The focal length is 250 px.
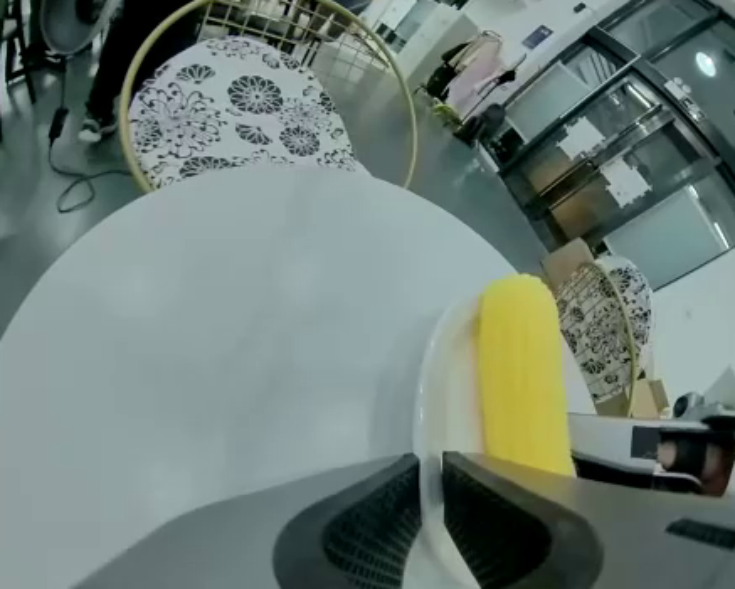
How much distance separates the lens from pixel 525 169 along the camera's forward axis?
121.76 inches

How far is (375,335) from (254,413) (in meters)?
0.077

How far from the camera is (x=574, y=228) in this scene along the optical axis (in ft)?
8.590

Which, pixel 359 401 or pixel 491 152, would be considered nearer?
pixel 359 401

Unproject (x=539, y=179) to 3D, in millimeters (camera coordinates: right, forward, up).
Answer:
(2296, 2953, 1722)

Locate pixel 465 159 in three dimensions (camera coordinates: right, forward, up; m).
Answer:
(1.184, 3.014, 1.810)

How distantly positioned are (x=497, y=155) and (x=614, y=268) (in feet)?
12.766

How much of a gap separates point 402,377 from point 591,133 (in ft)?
13.749

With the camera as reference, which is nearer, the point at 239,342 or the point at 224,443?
the point at 224,443

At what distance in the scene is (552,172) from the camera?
2790 mm

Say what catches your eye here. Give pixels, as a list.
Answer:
- plate (429, 382)

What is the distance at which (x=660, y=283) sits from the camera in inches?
69.26

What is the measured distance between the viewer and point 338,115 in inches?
21.09

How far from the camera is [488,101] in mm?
2940

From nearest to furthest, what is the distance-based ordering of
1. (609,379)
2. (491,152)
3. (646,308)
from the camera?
(646,308), (609,379), (491,152)

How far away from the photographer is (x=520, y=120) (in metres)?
3.062

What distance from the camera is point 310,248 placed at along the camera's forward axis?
0.515 feet

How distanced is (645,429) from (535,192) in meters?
3.952
